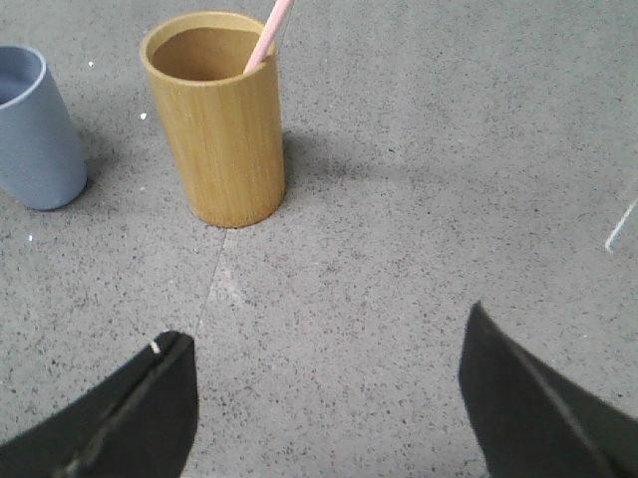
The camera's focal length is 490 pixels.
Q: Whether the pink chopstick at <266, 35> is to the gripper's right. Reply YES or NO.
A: NO.
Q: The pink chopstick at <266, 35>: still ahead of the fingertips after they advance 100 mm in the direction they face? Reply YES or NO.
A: YES.
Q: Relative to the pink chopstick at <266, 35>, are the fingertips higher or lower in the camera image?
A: Lower.
